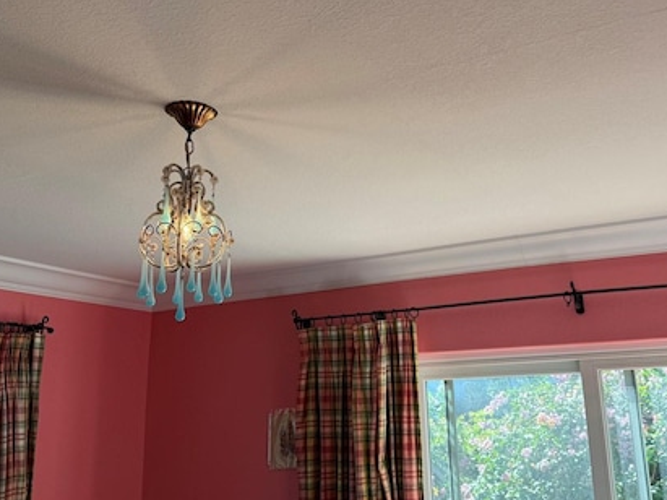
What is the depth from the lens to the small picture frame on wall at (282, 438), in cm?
387.9
